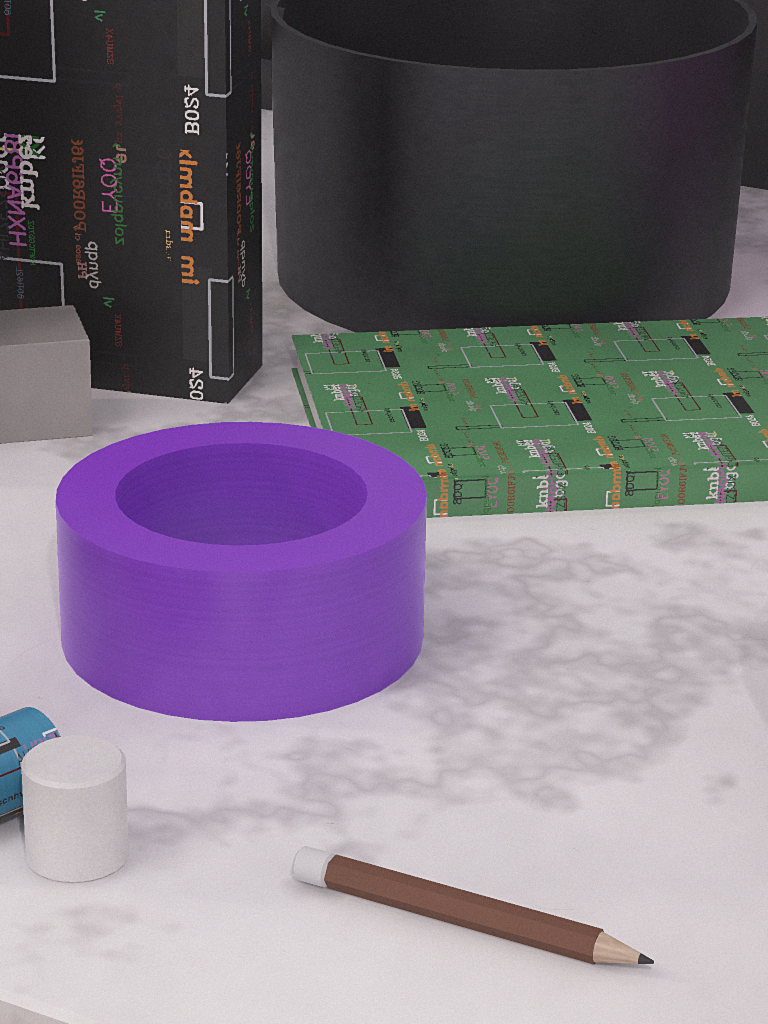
Camera-to-spot at pixel (265, 557) range? Answer in millimeters. Leave out the unit.
736

Which is the more faraway one, the pencil at (462, 908) or the pot at (507, 158)?
pot

Work out how far the cylinder at (75, 808) is from the camera's viewpoint. Answer in millimeters. Leave out the unit.
657

Tell me how far into the scene the spot at pixel (374, 325) sits, measured from the camera. Answer in millimeters. Leave out the unit.
1035

What's the distance to the spot at pixel (79, 493) from the camera position? Answer in millimeters. Leave out the unit.
774

does the camera sit more than 500 mm from the spot at pixel (499, 128)
Yep

What's the 3D distance the pot at (507, 158) to the cylinder at (75, 808)? Answer in millimeters. Leave out the unit.
411

